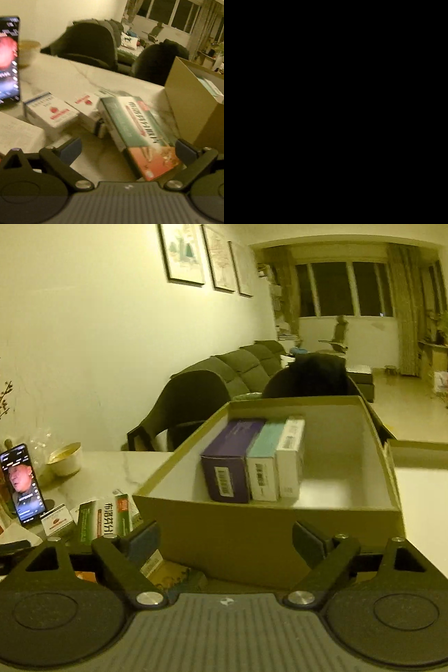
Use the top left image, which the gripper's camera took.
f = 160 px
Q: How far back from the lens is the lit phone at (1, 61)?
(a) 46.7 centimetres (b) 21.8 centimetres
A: b
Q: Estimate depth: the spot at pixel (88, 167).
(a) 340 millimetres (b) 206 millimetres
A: b
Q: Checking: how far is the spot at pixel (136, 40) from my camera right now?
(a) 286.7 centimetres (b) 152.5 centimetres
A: a
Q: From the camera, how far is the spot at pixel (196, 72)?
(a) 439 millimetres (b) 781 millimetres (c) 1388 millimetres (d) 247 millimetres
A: a
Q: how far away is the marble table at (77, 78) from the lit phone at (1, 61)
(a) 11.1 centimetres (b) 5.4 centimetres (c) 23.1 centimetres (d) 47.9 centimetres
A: c
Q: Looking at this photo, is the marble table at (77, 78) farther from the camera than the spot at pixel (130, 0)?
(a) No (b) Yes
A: a
